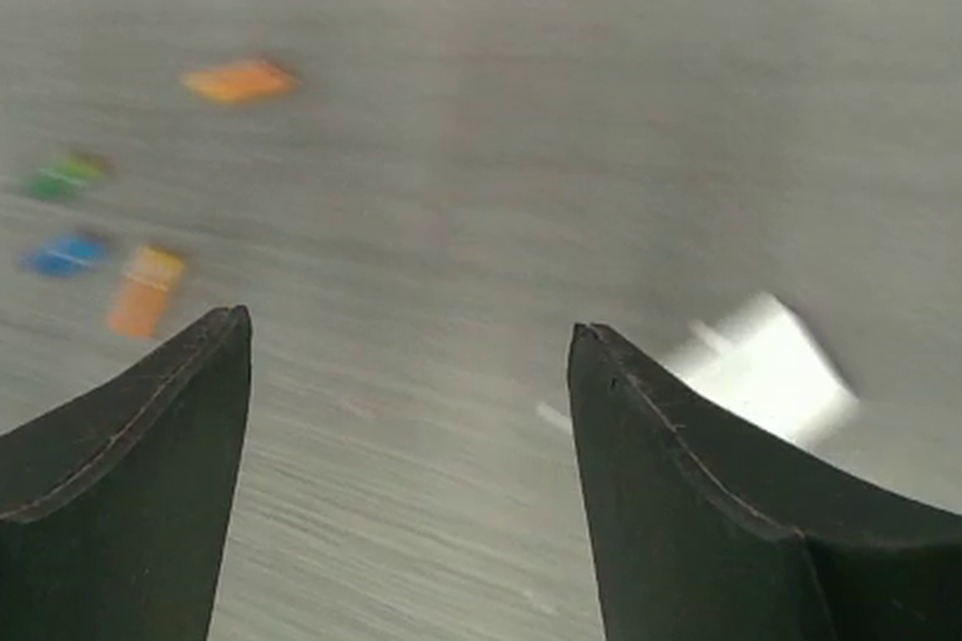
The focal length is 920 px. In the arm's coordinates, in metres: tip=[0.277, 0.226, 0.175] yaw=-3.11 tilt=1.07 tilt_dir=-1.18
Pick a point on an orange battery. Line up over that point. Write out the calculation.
Orange battery: at (156, 268)
Where the gripper would land: (692, 326)
Gap right in the picture ≈ -0.239 m
Gap up in the picture ≈ 0.022 m
Picture right, in the arm's axes = (cos(yaw), sin(yaw)) = (cos(-3.11), sin(-3.11)) = (-1.000, -0.032)
Picture up, in the arm's axes = (-sin(yaw), cos(yaw)) = (0.032, -1.000)
Move = gap right × picture right + gap up × picture up = -0.239 × (-1.000, -0.032) + 0.022 × (0.032, -1.000) = (0.240, -0.014) m
New position = tip + move = (0.277, 0.226) + (0.240, -0.014) = (0.517, 0.212) m
Length of the move = √(0.240² + (-0.014)²) = 0.240 m
Already lined up (within 0.02 m)? 0.240 ≥ 0.02, so no
